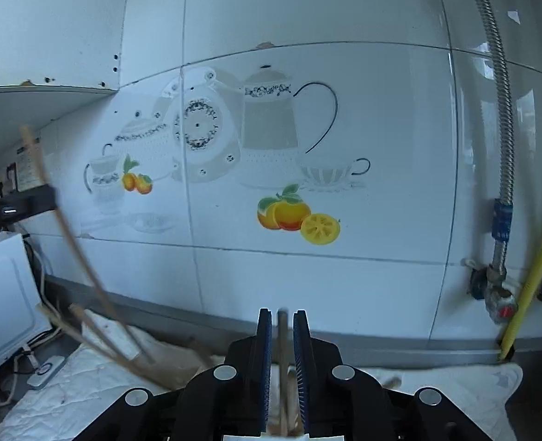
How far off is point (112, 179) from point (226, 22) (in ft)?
0.97

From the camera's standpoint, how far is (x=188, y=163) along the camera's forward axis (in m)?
0.36

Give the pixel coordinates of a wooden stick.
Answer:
(282, 338)

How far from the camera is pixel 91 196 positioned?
438 millimetres

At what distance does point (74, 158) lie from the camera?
434mm

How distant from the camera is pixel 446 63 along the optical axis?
0.24 meters

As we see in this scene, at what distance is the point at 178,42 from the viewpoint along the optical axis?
1.063 ft

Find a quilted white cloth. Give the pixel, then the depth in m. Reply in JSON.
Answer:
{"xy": [62, 404], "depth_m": 0.303}

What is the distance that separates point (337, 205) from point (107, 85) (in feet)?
1.23

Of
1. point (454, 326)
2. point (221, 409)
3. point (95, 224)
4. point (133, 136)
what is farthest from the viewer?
point (95, 224)

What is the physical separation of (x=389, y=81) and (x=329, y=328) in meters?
0.31

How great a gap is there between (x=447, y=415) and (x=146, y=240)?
1.447 feet

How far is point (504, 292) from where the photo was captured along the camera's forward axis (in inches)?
8.48

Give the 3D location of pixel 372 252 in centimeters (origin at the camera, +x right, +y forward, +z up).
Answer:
(11.7, 31.5, -3.6)

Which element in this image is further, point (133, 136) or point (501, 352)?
point (133, 136)

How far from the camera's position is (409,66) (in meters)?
0.25

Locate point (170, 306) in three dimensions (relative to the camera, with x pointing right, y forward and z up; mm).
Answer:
(-168, 436, -140)

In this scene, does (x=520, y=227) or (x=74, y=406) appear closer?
(x=520, y=227)

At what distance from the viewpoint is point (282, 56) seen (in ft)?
0.96
